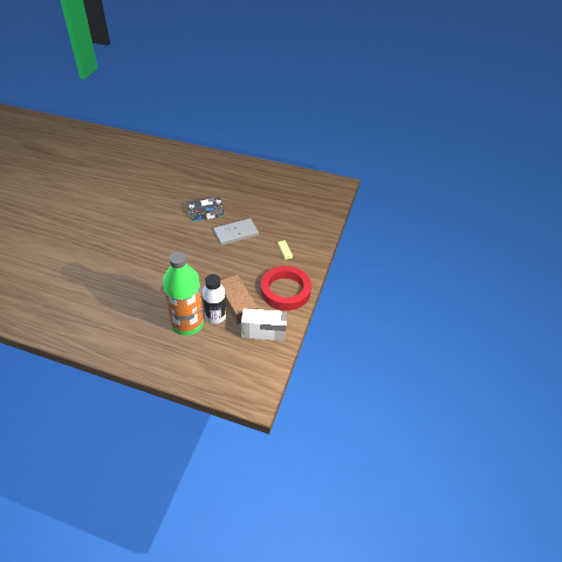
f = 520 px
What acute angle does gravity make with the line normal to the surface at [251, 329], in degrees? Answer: 90
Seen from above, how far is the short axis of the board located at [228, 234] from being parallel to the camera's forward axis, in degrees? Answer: 24
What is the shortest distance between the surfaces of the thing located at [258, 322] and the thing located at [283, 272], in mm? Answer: 44
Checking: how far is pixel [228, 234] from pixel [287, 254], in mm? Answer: 152
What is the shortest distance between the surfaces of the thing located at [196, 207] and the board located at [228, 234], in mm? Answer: 42
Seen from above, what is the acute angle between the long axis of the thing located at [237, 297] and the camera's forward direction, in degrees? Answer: 30
